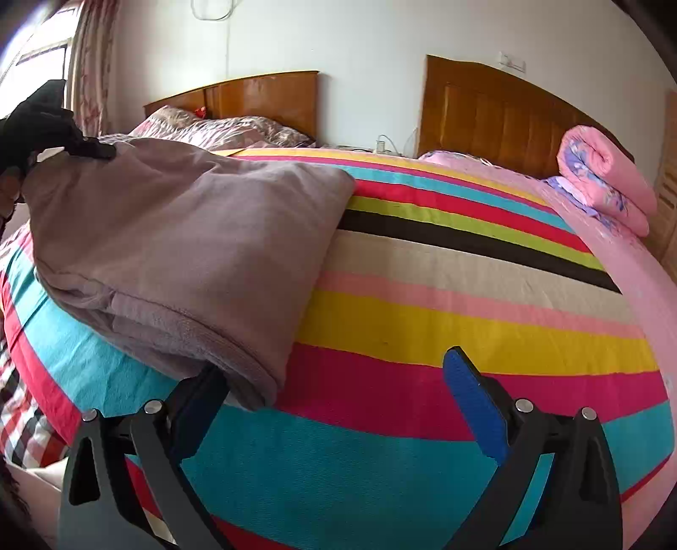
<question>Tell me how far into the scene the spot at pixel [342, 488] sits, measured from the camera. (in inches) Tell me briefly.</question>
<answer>The distance from the camera to the spot at pixel [342, 488] is 3.4 in.</answer>
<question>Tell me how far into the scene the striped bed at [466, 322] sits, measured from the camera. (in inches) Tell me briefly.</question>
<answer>The distance from the camera to the striped bed at [466, 322] is 6.4 in.</answer>
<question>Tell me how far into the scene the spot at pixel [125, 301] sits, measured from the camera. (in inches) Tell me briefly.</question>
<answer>The distance from the camera to the spot at pixel [125, 301] is 3.4 in.</answer>
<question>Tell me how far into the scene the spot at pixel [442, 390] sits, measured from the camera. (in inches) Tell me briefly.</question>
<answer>The distance from the camera to the spot at pixel [442, 390] is 4.9 in.</answer>
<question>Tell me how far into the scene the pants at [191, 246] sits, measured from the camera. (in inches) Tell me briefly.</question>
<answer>The distance from the camera to the pants at [191, 246] is 4.8 in.</answer>
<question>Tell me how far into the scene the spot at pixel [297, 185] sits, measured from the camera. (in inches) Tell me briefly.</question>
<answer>The distance from the camera to the spot at pixel [297, 185] is 8.2 in.</answer>
